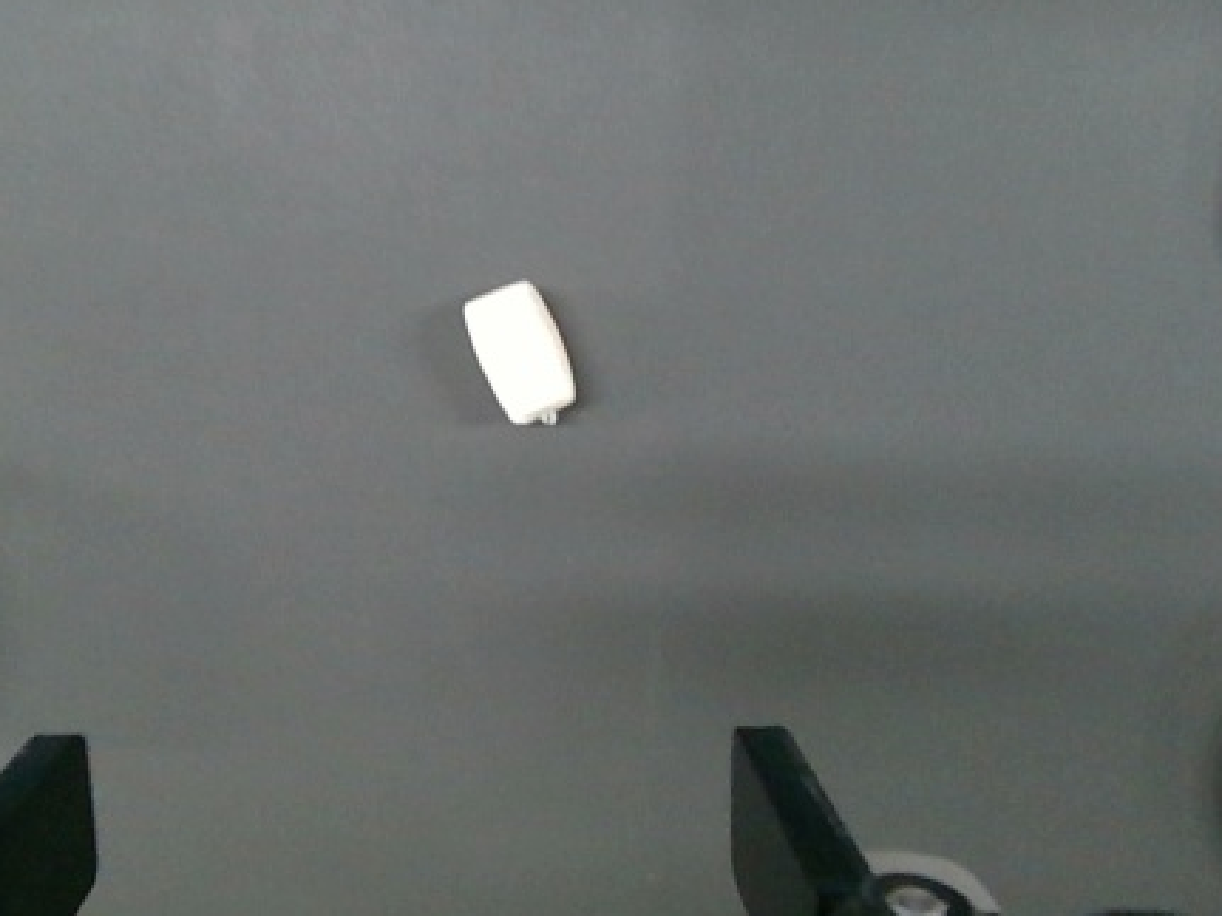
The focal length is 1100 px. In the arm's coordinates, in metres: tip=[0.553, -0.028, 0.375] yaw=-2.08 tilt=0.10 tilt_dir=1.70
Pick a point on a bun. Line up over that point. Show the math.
Bun: pixel (517, 347)
Going straight down, the gripper lands at: (525, 408)
Gap right in the picture ~ -0.003 m
Gap up in the picture ~ 0.028 m
Picture right, in the arm's axes = (cos(yaw), sin(yaw)) = (cos(-2.08), sin(-2.08)) = (-0.487, -0.873)
Picture up, in the arm's axes = (-sin(yaw), cos(yaw)) = (0.873, -0.487)
Move = gap right * picture right + gap up * picture up = -0.003 * (-0.487, -0.873) + 0.028 * (0.873, -0.487) = (0.026, -0.011) m
Target = tip + move = (0.553, -0.028) + (0.026, -0.011) = (0.579, -0.039) m
Distance to move = sqrt(0.026**2 + (-0.011)**2) = 0.028 m
Lined up before the move (within 0.02 m)? 0.028 >= 0.02, so no
